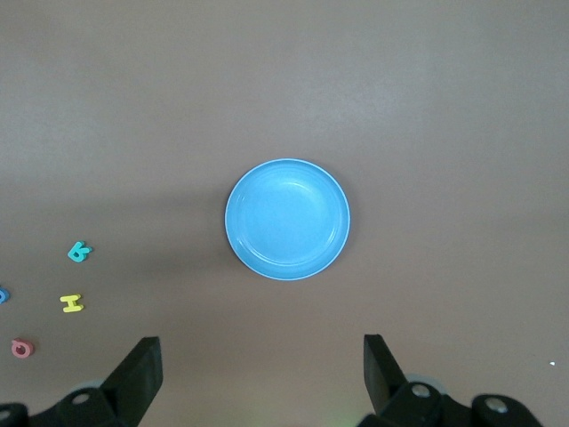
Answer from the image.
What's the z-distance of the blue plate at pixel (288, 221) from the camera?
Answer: 562 mm.
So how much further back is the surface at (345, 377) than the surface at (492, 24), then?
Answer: 125 mm.
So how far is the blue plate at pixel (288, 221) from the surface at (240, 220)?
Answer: 78 mm.
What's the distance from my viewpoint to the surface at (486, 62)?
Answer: 510 mm.
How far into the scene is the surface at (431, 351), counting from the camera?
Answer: 610 mm.
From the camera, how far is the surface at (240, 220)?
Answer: 560 mm.
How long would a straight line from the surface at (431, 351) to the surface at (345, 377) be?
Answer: 161 mm.
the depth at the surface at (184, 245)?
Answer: 577 mm.
